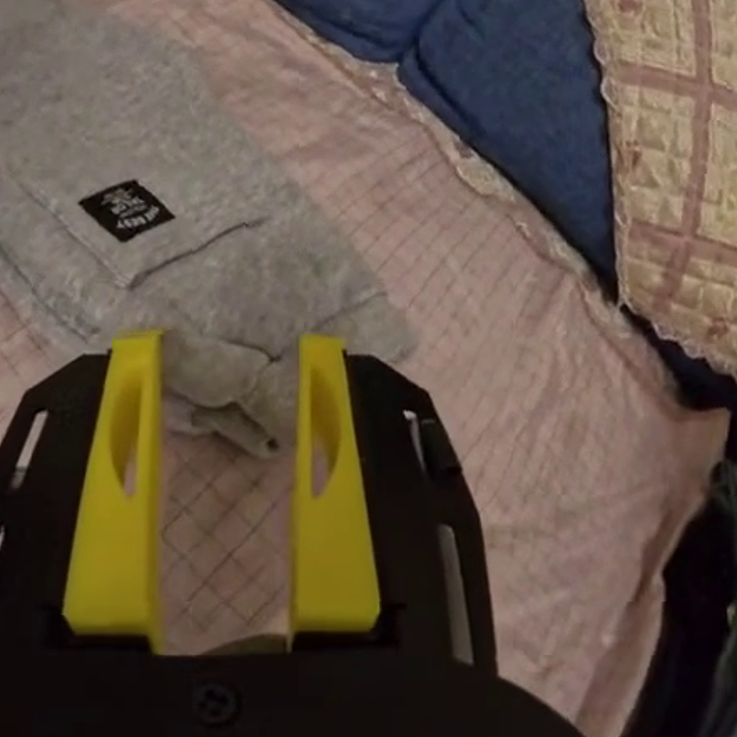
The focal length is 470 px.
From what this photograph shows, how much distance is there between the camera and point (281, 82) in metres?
0.472

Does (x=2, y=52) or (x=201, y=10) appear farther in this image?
(x=201, y=10)

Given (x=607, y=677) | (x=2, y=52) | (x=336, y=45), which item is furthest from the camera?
(x=336, y=45)

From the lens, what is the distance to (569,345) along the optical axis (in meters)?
0.530

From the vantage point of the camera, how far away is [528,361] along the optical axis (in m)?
0.488

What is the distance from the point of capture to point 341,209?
0.438m

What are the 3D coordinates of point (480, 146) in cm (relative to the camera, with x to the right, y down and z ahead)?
(16.6, -30.0, 61.0)

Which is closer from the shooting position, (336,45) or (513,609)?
(513,609)

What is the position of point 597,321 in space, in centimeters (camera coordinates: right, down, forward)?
(31.2, -5.9, 60.9)

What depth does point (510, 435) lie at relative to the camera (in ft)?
1.451

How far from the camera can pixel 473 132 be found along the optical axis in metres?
0.597

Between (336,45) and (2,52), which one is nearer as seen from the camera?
(2,52)

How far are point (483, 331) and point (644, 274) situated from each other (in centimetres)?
28.6

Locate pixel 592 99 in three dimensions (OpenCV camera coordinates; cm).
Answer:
(28.4, -30.7, 48.6)

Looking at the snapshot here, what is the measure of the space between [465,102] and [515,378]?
37.2 cm

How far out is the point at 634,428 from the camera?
57.3cm

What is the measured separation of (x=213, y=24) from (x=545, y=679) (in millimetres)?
789

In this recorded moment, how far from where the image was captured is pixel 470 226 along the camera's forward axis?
0.531 metres

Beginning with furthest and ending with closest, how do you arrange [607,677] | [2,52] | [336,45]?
[336,45]
[607,677]
[2,52]

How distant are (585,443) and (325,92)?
1.631ft

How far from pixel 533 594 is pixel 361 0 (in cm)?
72.2

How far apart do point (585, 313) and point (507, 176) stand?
0.725ft

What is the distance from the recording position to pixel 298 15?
0.563m
